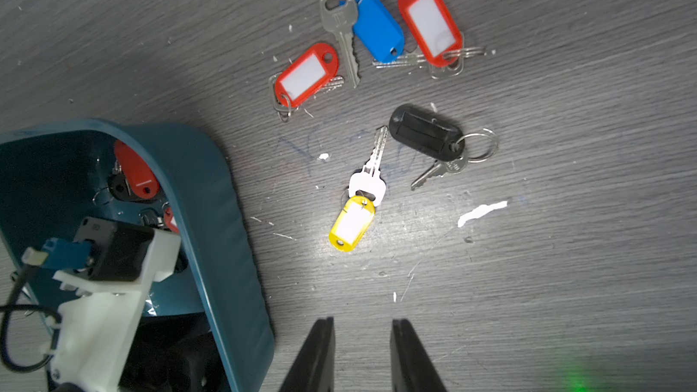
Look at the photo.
In this photo, would you say the black-tagged key at (418, 129) is down or up from the yellow-tagged key at (355, 216)? up
Does the yellow-tagged key at (355, 216) have a width below 0.41 in? True or false? false
